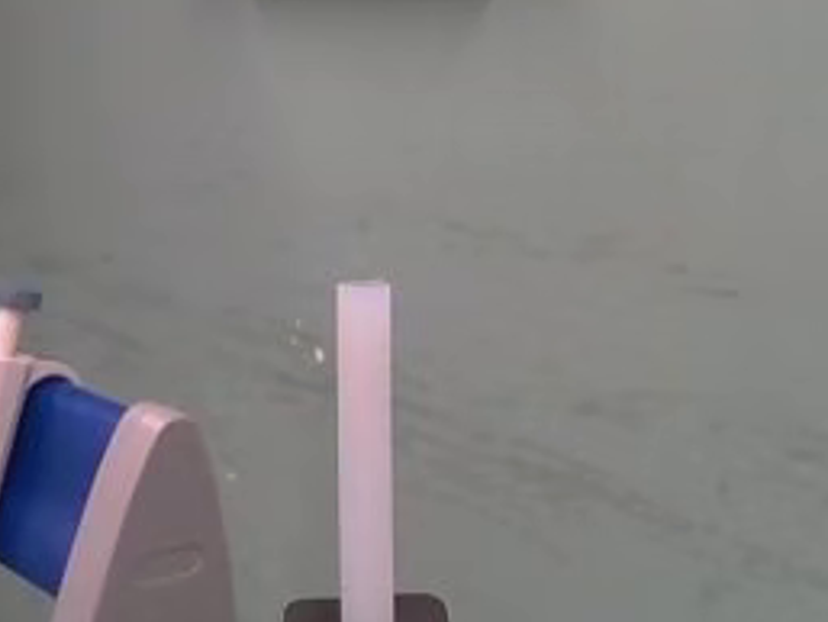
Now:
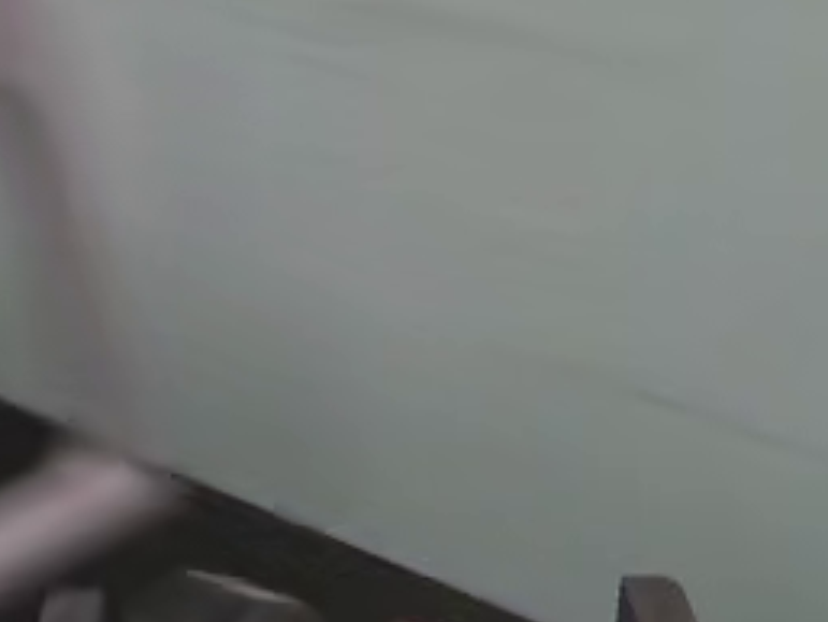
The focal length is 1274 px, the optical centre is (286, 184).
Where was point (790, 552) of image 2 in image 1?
out of view
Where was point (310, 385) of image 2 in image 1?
out of view
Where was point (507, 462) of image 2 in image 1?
out of view
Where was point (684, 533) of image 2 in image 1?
out of view
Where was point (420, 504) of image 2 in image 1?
out of view
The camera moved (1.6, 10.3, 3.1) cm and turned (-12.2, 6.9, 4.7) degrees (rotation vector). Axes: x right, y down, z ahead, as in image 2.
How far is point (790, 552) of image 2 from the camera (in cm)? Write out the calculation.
Match in image 1: out of view, so can't triangulate
Depth by eye ≈ 67.4 cm
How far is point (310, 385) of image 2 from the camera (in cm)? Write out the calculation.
Match in image 1: out of view, so can't triangulate
Depth by eye ≈ 85.8 cm
